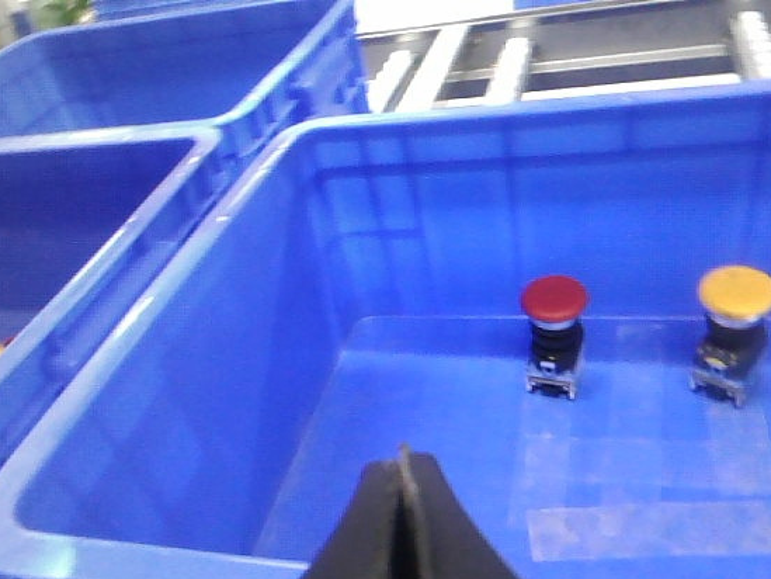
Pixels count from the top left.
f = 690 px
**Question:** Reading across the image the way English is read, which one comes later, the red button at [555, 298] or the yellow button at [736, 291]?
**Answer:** The yellow button

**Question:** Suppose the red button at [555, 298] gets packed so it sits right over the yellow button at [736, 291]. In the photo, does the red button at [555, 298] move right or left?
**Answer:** Right

